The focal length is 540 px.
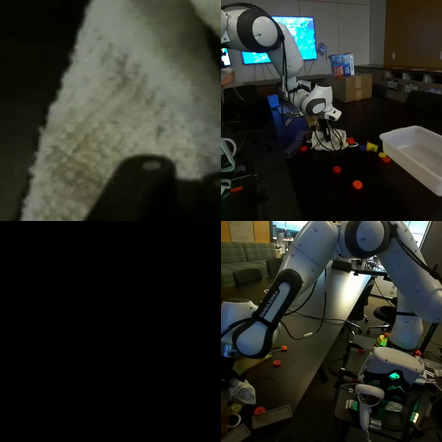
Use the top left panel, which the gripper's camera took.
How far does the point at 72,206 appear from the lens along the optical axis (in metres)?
0.16

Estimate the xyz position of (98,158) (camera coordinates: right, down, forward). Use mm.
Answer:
(-3, 13, 155)

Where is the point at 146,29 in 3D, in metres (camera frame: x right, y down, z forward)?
(0.009, -0.021, 0.142)

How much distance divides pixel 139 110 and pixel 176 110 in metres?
0.01

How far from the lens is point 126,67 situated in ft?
0.49

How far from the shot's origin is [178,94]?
0.14 metres

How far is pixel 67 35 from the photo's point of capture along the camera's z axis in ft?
0.58

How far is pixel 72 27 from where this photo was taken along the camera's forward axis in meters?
0.18

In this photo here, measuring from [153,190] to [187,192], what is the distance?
1.1cm

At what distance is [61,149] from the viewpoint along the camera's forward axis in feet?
0.52

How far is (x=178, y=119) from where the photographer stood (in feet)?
0.48

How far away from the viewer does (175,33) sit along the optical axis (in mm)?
142

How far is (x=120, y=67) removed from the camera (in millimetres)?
150

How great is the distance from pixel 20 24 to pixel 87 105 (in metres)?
0.04

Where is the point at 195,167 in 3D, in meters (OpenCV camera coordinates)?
(0.023, 0.015, 0.146)
